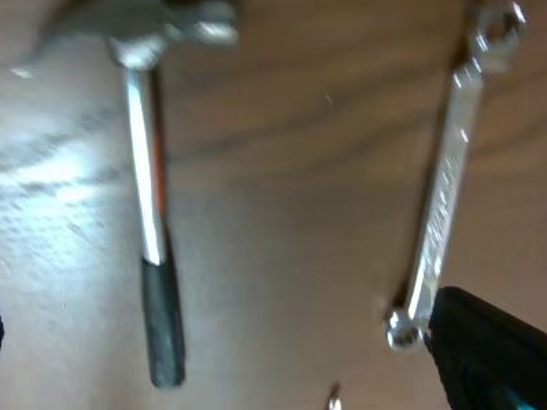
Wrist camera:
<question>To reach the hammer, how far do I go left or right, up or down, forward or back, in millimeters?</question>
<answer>24 mm to the left, then 55 mm up, then 68 mm forward</answer>
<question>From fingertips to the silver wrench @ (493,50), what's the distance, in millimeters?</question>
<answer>roughly 133 mm</answer>
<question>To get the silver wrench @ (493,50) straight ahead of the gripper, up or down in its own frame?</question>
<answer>up</answer>
